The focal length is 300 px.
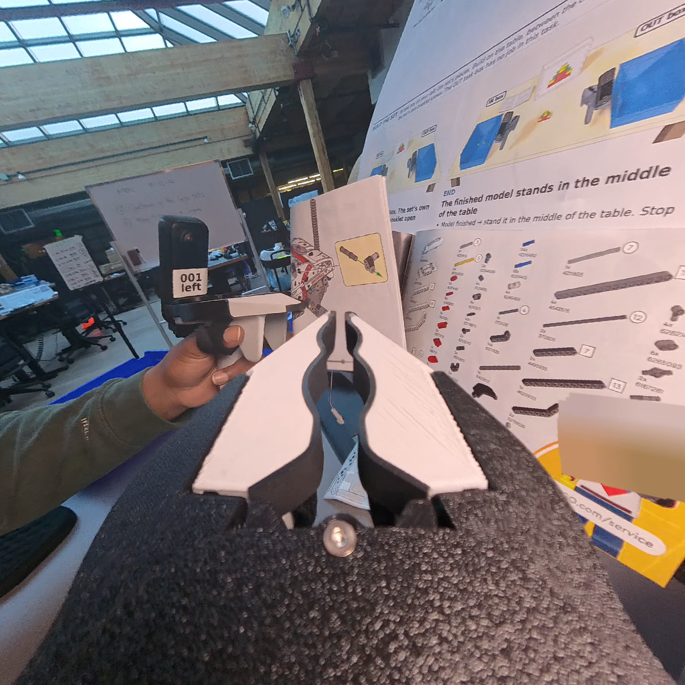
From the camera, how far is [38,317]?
372.3 cm

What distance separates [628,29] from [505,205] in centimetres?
7.2

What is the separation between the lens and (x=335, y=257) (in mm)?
208

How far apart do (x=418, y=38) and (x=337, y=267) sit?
9.13 inches

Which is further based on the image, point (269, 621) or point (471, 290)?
point (471, 290)

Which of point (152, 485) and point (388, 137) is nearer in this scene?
point (152, 485)

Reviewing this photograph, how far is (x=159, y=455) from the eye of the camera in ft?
0.238

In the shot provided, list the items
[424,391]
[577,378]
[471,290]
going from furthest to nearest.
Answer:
1. [471,290]
2. [577,378]
3. [424,391]

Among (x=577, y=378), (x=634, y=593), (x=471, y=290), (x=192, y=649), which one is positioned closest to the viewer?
(x=192, y=649)

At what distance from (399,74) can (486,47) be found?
0.118 m

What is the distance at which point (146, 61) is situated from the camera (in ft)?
13.384

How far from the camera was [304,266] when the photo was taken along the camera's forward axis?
23.2 cm

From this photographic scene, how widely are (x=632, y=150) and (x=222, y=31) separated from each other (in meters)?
7.372

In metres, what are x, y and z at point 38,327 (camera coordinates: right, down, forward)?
(-3.755, -0.188, 3.714)

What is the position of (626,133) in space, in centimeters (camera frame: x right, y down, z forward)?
(11.3, -8.3, 12.0)

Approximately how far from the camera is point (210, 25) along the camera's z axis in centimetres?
495.2

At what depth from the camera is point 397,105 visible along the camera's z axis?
271 millimetres

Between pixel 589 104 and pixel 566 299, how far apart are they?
3.35 inches

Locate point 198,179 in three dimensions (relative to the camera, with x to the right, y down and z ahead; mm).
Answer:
(-1078, -1222, 2264)

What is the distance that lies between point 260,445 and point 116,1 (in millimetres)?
6182

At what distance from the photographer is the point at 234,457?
6.9 centimetres

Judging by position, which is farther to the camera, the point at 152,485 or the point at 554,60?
the point at 554,60

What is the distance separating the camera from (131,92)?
410.7 centimetres
